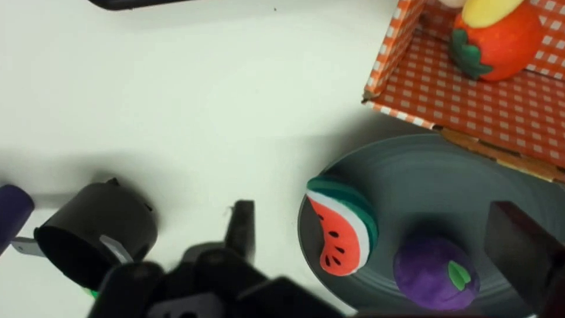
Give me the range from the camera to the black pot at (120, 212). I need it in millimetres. 483
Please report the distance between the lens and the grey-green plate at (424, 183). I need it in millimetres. 395
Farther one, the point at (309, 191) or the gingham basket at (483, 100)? point at (309, 191)
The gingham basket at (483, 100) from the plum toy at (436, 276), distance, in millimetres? 160
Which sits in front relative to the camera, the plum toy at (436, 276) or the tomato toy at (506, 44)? tomato toy
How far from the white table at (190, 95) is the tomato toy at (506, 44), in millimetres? 274
